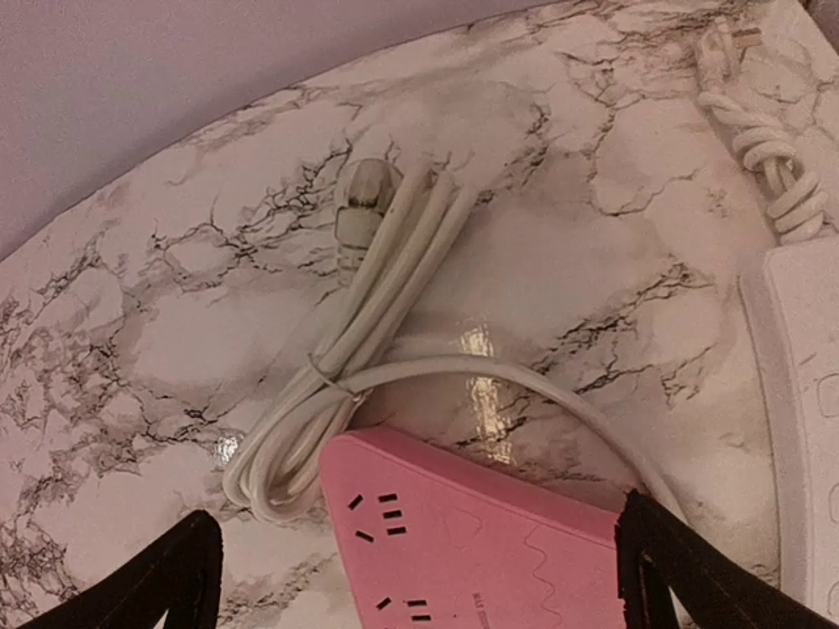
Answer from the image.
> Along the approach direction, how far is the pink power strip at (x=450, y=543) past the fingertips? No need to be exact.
3cm
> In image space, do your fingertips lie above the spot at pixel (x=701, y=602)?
Yes
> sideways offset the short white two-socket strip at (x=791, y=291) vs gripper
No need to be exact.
Right: 14cm
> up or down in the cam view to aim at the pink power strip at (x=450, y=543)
Down
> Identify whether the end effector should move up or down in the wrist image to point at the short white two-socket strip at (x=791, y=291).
Up
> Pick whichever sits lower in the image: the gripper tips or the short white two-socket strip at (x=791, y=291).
The gripper tips
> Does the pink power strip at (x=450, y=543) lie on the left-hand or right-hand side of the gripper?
Right
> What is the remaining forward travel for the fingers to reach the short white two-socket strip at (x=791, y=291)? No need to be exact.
6cm
